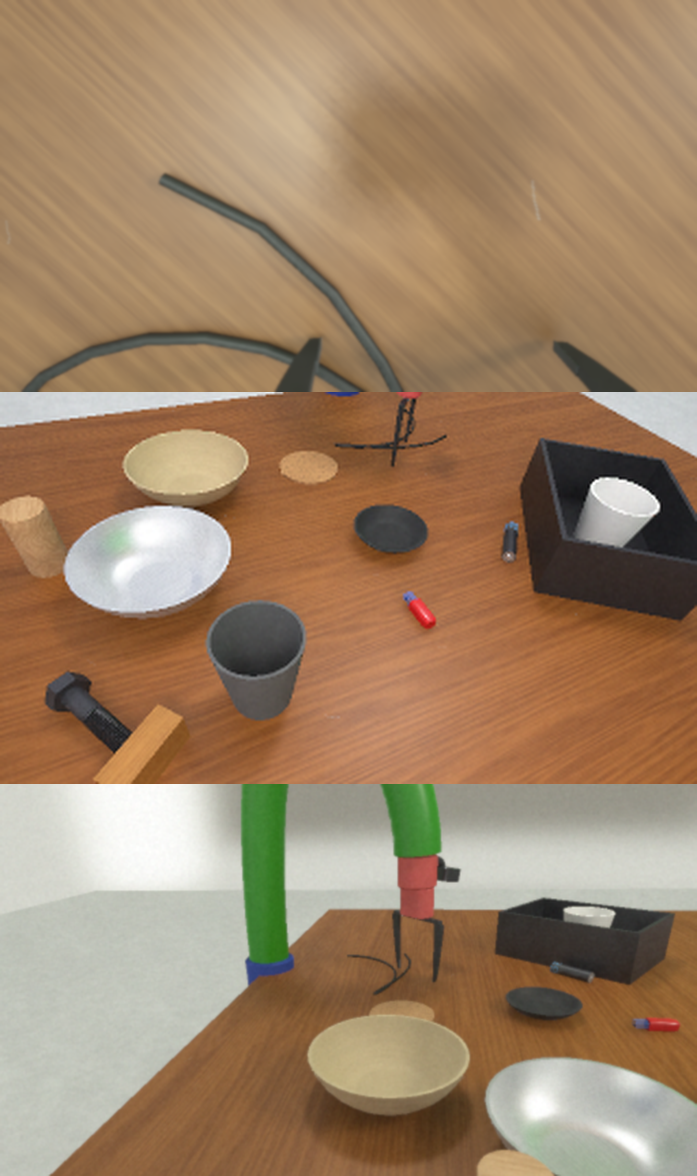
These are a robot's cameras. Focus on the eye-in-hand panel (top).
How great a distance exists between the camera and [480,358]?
158mm

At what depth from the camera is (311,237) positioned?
0.503ft

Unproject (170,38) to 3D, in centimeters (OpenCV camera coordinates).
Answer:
(-6.2, -5.5, 14.5)

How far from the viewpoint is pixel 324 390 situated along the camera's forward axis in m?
0.162

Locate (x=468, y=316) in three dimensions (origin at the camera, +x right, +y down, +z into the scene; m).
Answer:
(0.045, 0.045, 0.156)

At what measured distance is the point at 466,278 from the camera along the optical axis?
154mm

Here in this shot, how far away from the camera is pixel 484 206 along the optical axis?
5.91 inches

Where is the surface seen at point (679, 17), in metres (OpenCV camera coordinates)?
(0.111, -0.060, 0.139)

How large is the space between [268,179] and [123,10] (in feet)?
0.250

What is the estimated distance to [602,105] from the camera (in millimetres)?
144

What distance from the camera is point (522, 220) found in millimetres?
150

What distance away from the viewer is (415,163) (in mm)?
149

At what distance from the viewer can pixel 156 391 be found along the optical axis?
164 millimetres

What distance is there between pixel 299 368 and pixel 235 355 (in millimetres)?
40
